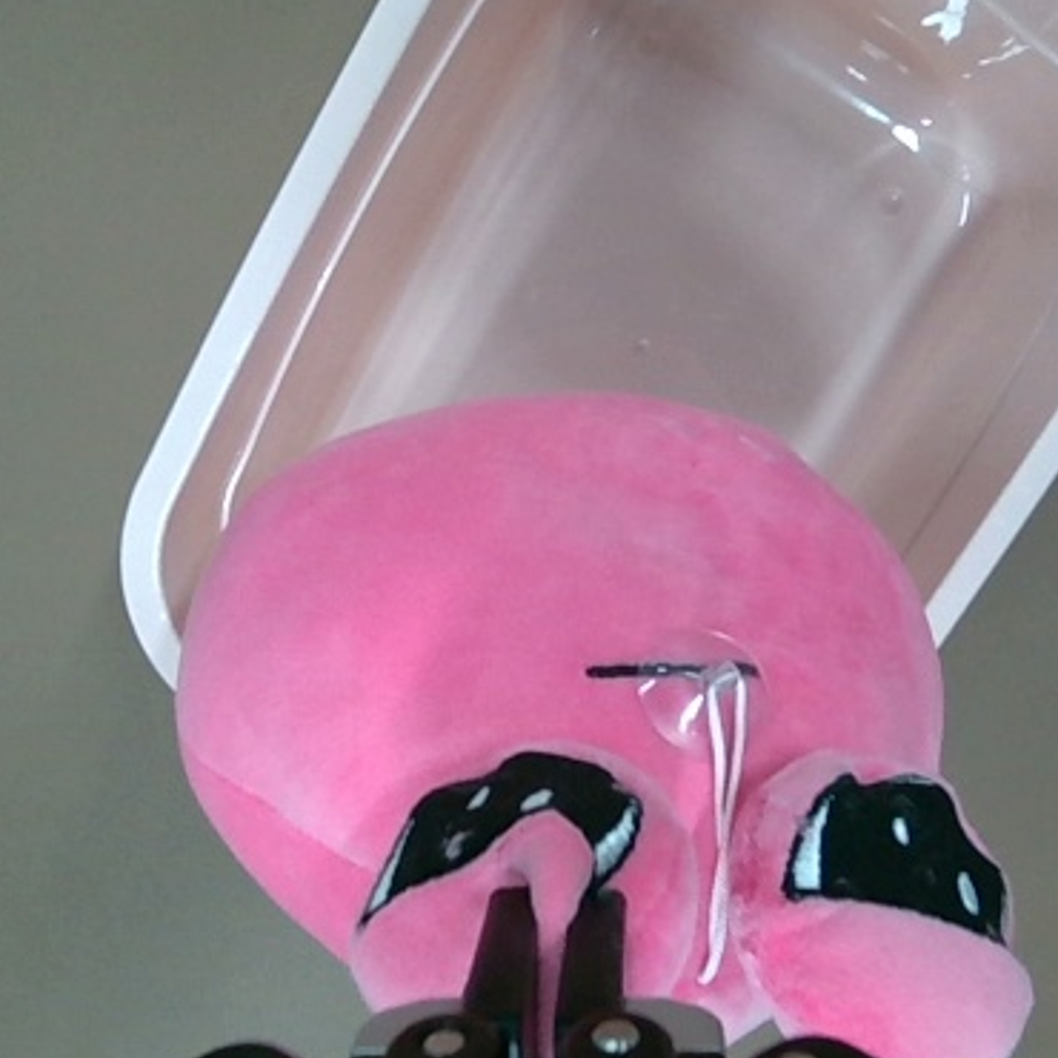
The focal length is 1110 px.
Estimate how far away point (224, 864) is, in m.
0.51
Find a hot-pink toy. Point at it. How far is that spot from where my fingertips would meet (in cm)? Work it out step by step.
Where the fingertips would meet: pixel (557, 950), depth ≈ 16.4 cm
Hot-pink toy: pixel (561, 644), depth ≈ 20.0 cm
Forward = object depth − fingertip depth = 20.0 − 16.4 = 3.6 cm
Right of the fingertips ≈ -0.2 cm
Down from the fingertips ≈ -4.2 cm
Total distance = √(forward² + right² + down²) = √(3.6² + (-0.2)² + (-4.2)²) = 5.5 cm
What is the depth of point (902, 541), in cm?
39.4
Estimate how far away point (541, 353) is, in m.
0.46
